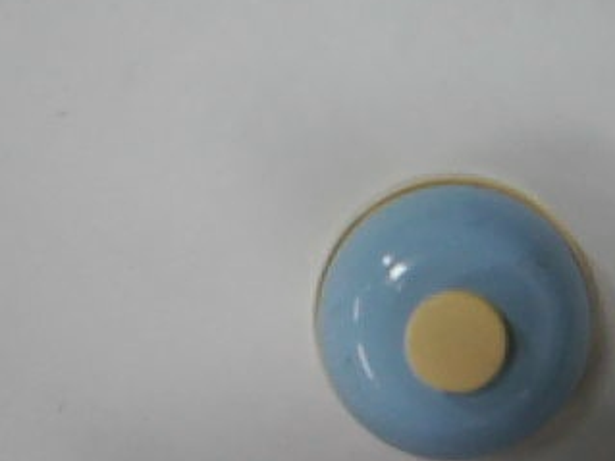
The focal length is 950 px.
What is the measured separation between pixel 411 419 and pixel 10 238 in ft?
0.35

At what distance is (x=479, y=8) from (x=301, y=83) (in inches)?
1.77

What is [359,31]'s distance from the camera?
226 mm

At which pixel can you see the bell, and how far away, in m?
(455, 321), 0.181 m

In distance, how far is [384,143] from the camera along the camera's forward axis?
225 mm

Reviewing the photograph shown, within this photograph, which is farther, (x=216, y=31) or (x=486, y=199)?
(x=216, y=31)

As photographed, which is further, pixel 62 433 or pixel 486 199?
pixel 62 433

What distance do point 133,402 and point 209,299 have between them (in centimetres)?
3.1

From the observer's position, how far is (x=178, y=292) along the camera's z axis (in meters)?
0.23

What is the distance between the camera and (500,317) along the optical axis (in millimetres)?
185

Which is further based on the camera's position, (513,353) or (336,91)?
(336,91)

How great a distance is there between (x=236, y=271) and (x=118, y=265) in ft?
0.09

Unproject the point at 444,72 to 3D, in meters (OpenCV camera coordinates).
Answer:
(0.032, -0.037, 0.224)

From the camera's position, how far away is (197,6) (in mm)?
231

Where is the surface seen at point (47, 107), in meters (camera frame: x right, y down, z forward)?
(-0.061, -0.029, 0.235)

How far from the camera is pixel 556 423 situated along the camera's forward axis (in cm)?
22.3

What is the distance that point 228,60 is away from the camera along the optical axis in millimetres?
230

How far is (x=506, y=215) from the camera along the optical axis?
0.632ft
